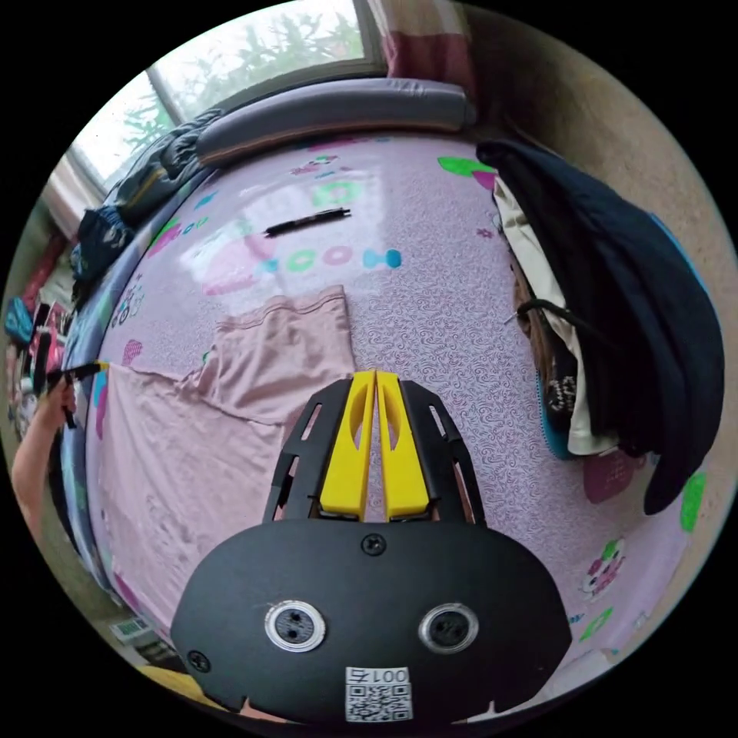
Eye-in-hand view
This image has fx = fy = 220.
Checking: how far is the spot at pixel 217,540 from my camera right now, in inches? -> 9.1 inches
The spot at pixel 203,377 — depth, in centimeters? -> 29.7 centimeters
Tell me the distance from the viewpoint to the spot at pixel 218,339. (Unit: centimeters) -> 32.4 centimeters
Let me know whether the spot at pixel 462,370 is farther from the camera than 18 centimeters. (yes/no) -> Yes
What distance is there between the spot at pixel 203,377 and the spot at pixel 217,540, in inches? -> 10.7 inches
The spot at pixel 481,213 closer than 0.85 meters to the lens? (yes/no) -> Yes
